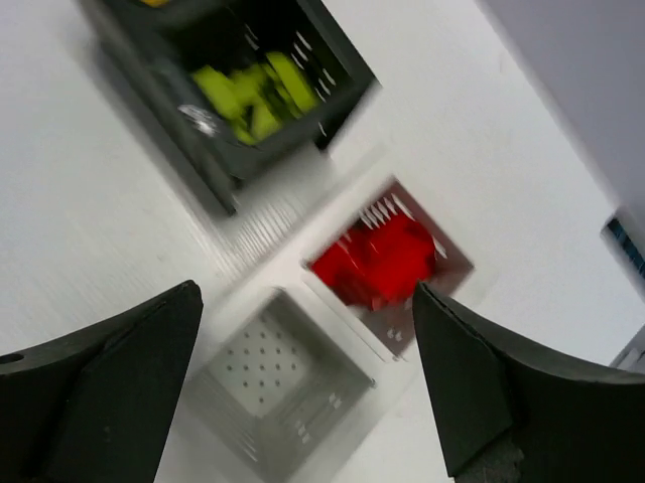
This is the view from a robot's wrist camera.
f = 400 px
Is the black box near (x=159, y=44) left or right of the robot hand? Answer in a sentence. With the gripper as reference, the black box near (x=159, y=44) sits to the left.
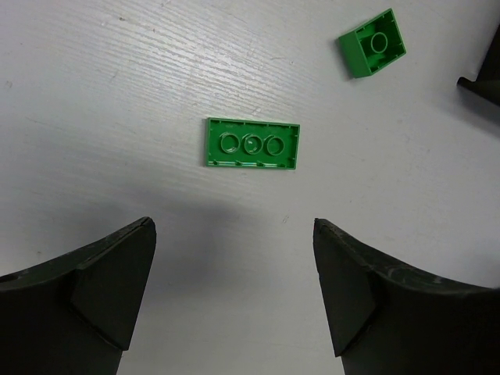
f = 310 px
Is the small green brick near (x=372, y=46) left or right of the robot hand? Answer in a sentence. With the gripper as reference, the small green brick near (x=372, y=46) sits to the right.
